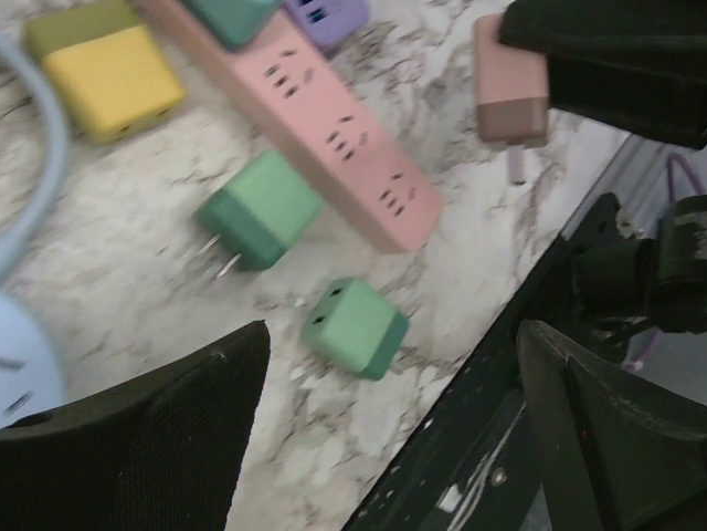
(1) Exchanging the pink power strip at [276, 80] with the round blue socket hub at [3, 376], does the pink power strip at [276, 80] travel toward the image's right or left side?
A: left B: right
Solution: A
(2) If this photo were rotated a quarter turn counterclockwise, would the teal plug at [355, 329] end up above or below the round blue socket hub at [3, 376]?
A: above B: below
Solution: A
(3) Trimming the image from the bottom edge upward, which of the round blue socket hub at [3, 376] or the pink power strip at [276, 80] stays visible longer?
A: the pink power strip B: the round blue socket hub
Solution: A
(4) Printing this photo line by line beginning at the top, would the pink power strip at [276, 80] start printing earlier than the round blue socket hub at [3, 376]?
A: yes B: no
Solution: A
